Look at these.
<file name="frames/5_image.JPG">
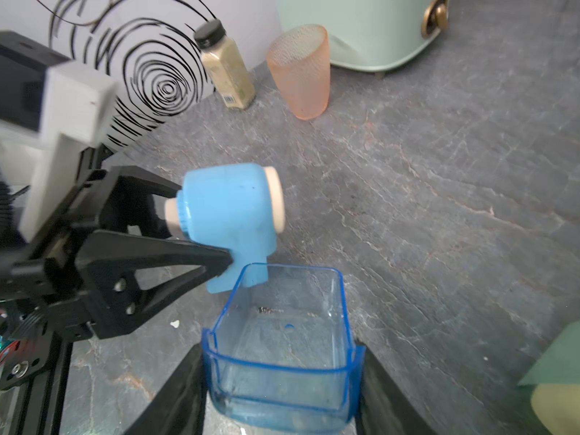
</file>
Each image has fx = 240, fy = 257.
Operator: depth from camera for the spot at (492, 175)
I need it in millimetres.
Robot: 222 mm
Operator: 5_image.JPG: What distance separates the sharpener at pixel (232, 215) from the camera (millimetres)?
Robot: 153 mm
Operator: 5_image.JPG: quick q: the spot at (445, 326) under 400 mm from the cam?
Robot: yes
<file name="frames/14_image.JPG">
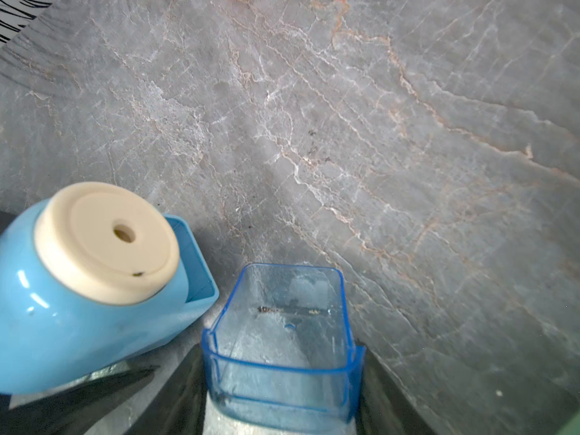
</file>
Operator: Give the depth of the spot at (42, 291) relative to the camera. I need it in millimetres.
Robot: 66 mm
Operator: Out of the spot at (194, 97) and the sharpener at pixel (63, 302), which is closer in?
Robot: the sharpener at pixel (63, 302)
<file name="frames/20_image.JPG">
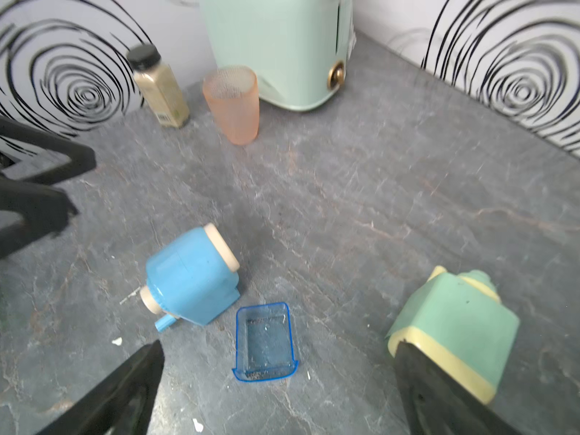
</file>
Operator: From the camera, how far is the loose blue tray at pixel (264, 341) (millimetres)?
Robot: 240 mm
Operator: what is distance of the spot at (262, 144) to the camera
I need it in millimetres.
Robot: 372 mm
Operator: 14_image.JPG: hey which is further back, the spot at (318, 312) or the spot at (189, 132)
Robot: the spot at (189, 132)
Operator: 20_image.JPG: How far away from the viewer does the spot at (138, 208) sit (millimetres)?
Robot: 329 mm
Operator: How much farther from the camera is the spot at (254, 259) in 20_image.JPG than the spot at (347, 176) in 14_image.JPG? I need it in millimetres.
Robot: 136 mm
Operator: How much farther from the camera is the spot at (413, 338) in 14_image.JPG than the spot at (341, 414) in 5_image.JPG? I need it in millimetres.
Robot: 47 mm
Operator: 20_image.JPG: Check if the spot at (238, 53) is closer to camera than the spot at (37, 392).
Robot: no
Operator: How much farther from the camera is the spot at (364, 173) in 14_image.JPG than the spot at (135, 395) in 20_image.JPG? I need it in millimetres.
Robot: 67 mm
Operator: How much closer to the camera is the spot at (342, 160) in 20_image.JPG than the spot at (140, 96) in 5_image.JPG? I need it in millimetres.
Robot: 130 mm
